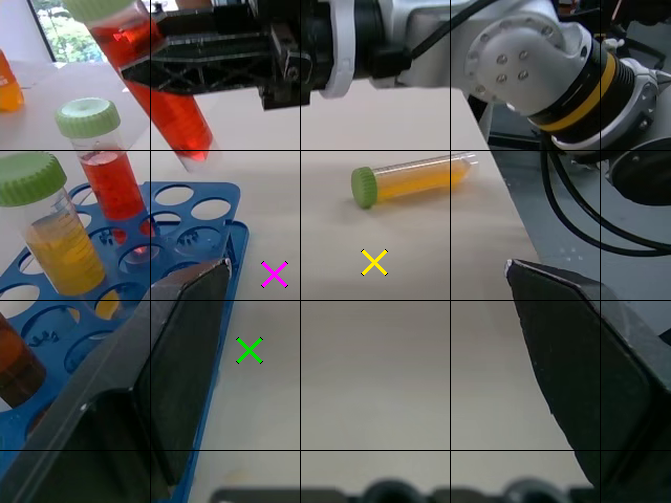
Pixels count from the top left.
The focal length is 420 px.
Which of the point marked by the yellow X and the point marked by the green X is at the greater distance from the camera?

point marked by the yellow X

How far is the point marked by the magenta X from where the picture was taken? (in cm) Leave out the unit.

31.2

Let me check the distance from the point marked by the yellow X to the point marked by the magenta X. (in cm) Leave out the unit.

7.7

